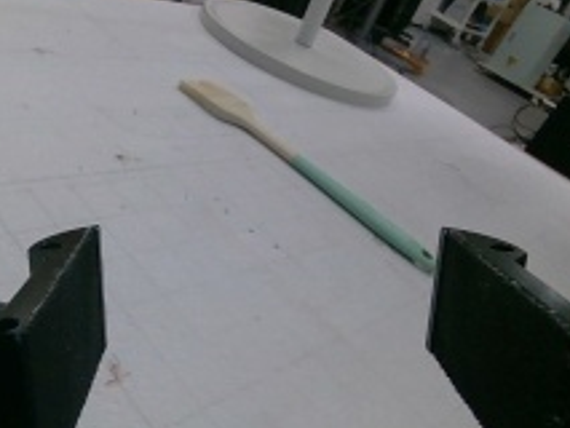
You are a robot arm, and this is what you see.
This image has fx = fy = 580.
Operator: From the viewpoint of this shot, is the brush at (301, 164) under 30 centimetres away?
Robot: Nope.
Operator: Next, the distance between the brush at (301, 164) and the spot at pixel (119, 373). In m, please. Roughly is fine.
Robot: 0.21
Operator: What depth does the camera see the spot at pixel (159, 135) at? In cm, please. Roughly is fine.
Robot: 32
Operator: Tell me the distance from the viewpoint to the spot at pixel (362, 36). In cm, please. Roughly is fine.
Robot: 358
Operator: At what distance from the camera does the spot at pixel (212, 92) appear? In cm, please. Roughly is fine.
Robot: 40
